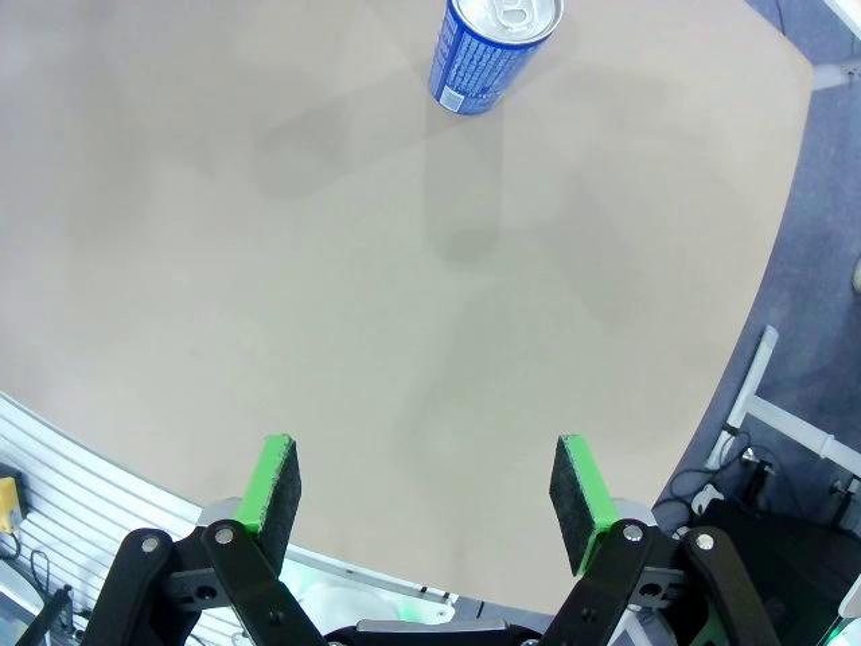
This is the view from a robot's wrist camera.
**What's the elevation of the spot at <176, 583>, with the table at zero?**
The spot at <176, 583> is 26.2 cm above the table.

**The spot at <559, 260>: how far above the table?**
Relative to the table, the height of the spot at <559, 260> is 0.0 cm.

